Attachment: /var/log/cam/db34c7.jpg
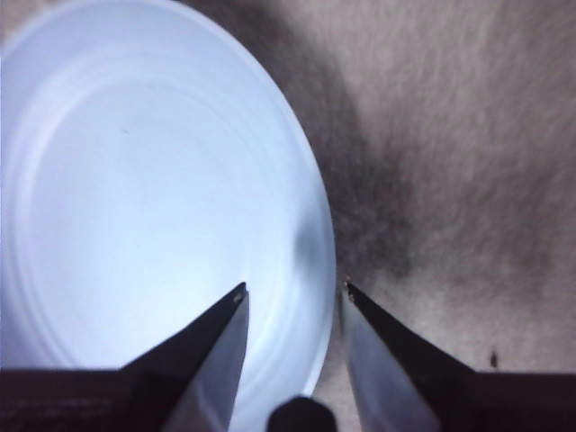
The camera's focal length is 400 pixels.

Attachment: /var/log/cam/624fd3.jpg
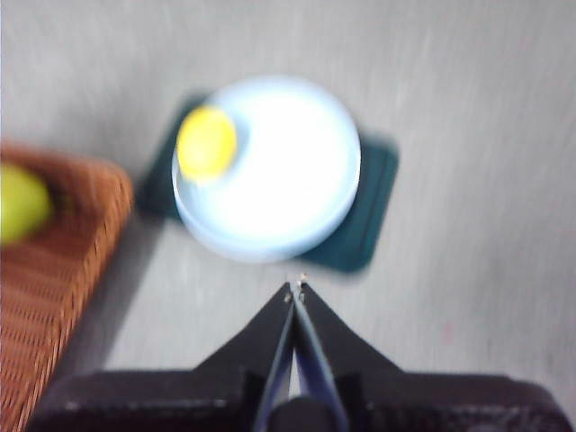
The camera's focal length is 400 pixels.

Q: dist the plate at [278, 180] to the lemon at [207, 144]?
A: roughly 8.4 centimetres
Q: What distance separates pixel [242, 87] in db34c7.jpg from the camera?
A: Looks like 15.4 centimetres.
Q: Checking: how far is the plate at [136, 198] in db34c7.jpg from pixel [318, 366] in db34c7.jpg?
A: ~10.5 centimetres
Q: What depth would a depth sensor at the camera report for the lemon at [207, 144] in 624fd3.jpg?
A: I'd estimate 40.9 centimetres.
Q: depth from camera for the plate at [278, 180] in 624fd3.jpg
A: 44.1 centimetres.
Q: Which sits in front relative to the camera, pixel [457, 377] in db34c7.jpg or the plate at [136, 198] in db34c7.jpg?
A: Pixel [457, 377] in db34c7.jpg is closest.
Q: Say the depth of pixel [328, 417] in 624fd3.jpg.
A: About 7.1 centimetres from the camera.
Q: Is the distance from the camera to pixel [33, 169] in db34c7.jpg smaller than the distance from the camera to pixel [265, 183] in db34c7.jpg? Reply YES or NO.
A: NO
